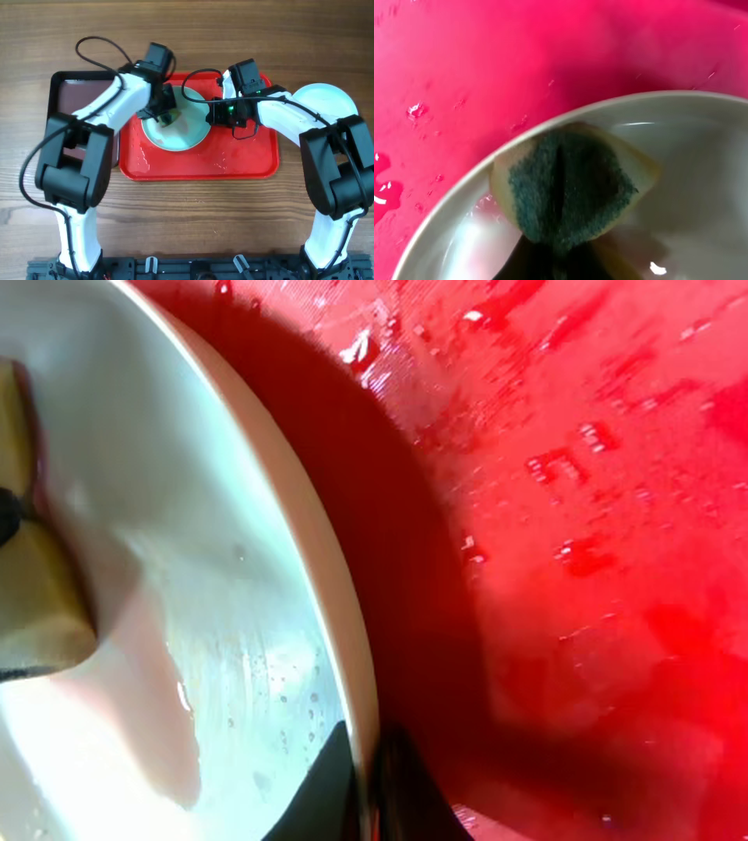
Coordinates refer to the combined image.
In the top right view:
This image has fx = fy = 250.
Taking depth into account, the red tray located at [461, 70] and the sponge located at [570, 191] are 2.0 inches apart.
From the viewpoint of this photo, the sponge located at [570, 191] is 3.1 inches away.
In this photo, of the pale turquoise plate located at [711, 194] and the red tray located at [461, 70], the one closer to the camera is the red tray.
